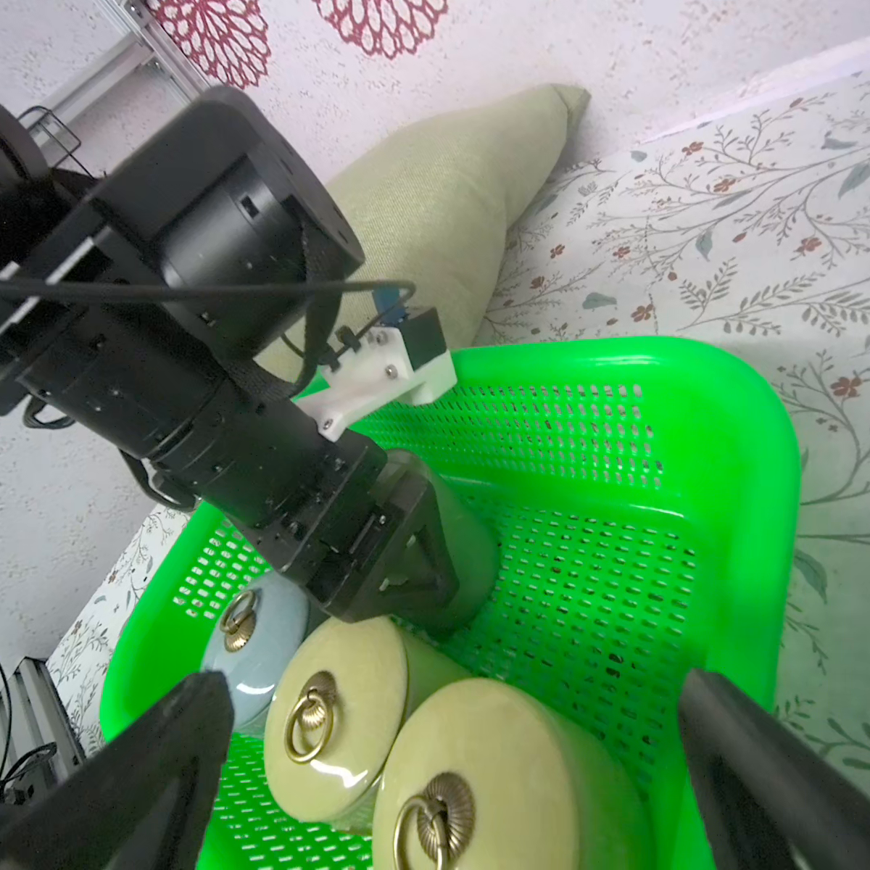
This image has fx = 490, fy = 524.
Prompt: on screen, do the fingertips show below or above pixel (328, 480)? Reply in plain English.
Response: In the frame, the fingertips are below pixel (328, 480).

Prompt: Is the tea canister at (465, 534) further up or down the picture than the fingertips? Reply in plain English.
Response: The tea canister at (465, 534) is further up in the picture.

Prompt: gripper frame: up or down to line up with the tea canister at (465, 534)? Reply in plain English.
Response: Move the gripper down.

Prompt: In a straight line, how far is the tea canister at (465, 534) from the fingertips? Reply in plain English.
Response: 18.8 centimetres, roughly.

